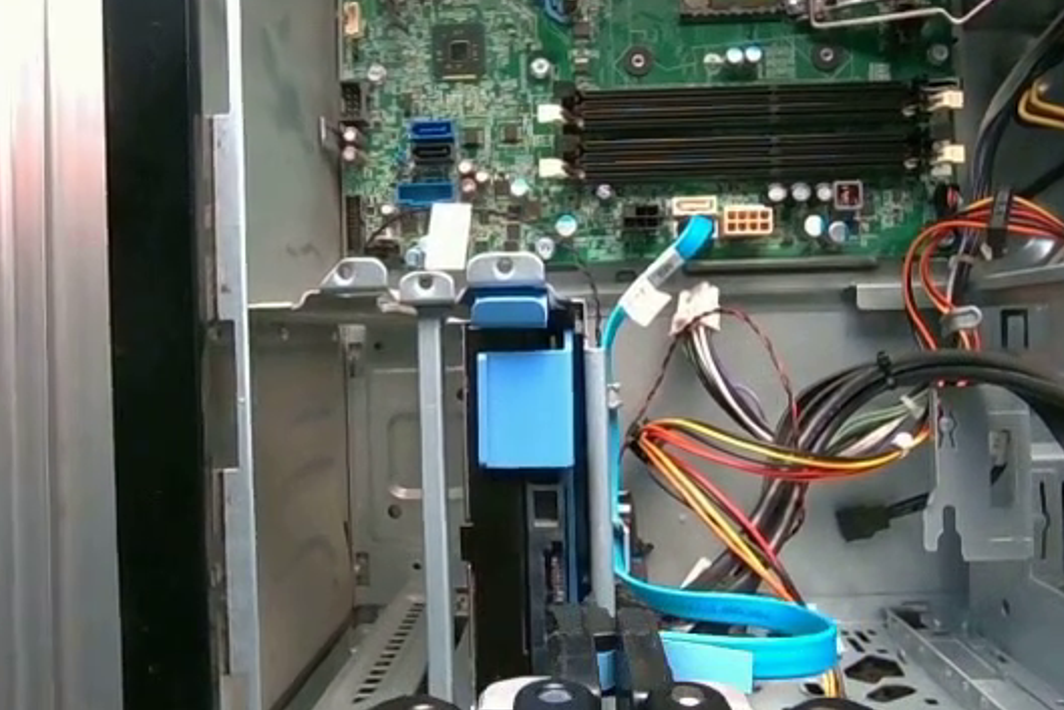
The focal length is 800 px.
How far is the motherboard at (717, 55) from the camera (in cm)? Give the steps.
Actual size ≈ 24.6 cm
Edges: (342, 55), (952, 55)
Apparent size = 952 - 342 = 610 px
Depth = focal length · actual size / apparent size = 800 · 24.6 / 610 = 32.3 cm
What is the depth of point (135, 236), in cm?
16.6
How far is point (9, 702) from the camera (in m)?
0.353
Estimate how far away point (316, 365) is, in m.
0.302
